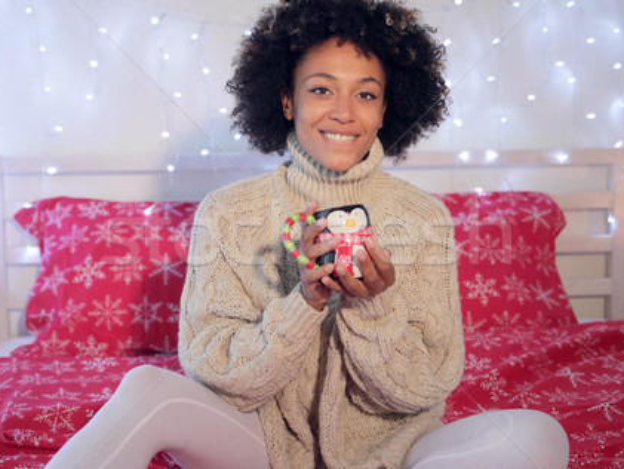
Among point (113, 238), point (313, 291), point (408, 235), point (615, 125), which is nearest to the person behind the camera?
point (313, 291)

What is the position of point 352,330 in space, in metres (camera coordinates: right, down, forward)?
(0.06, 0.14, 1.04)

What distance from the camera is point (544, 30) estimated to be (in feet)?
7.35

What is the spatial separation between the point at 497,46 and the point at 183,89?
3.18ft

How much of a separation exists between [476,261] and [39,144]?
132 cm

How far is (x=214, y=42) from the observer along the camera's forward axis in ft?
7.02

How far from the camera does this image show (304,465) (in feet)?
3.67

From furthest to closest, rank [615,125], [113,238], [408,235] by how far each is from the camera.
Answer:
[615,125], [113,238], [408,235]

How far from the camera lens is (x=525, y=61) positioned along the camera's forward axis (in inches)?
88.4

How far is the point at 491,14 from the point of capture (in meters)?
2.19

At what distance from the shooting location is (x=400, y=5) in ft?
4.67

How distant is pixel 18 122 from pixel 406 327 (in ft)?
4.99

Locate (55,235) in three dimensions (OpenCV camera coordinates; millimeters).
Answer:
(-700, 2, 1960)

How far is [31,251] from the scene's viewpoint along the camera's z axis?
211 centimetres

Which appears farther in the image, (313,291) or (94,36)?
(94,36)

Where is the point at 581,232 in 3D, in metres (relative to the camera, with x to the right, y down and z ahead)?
(0.86, -0.01, 2.31)

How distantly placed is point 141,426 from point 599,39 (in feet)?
6.31

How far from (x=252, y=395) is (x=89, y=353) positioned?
850 millimetres

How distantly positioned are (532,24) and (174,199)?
1.23m

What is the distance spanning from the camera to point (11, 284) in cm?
218

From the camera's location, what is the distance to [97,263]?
6.13 ft

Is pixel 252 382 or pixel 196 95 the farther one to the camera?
pixel 196 95

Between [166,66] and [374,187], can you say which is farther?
[166,66]
